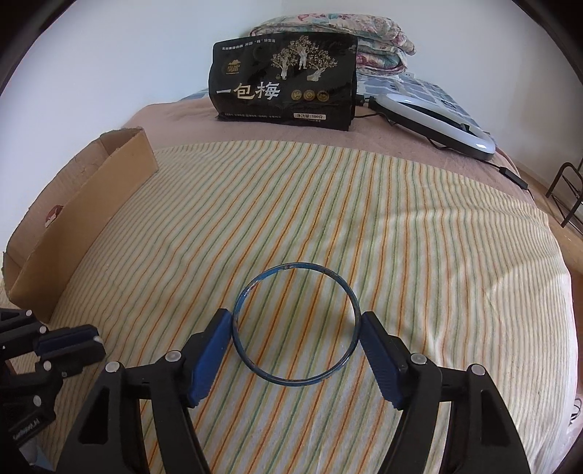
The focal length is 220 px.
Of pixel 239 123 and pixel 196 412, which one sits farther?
pixel 239 123

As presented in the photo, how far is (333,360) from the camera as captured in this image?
0.113 meters

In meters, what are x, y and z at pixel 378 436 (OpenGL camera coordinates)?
(0.047, -0.100, -0.084)

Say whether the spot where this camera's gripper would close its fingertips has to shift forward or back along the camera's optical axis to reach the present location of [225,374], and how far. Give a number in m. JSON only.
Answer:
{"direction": "back", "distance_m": 0.020}

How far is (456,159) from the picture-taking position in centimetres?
24.2

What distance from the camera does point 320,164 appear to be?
0.216 metres

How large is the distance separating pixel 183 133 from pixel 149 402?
1.256ft

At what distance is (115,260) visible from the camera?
0.158 meters

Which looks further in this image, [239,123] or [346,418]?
[239,123]

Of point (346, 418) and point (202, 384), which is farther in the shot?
point (346, 418)

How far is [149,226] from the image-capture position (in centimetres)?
17.8

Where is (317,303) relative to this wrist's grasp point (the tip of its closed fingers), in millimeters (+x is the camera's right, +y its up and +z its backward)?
(14, 6, -3)

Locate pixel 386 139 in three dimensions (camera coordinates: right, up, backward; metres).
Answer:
(0.131, 0.159, -0.265)

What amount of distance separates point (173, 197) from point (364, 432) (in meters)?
0.251

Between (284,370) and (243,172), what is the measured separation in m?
0.186

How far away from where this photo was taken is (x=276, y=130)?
0.925ft

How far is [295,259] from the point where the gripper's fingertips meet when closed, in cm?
3.9

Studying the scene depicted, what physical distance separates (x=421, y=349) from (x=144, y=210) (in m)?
0.265

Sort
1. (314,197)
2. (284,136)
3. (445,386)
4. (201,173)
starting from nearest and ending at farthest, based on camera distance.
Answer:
(445,386)
(314,197)
(201,173)
(284,136)

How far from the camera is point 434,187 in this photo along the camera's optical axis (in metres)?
0.193

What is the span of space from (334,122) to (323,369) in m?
0.301

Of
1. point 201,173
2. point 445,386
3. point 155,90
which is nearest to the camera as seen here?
point 445,386

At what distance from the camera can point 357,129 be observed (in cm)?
28.2

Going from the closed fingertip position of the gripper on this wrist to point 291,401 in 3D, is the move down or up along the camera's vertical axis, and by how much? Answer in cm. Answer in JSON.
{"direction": "down", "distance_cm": 4.2}

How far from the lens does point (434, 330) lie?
0.379 ft

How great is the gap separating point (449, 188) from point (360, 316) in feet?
0.613

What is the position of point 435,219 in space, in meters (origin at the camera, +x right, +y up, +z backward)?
(0.126, 0.030, -0.167)
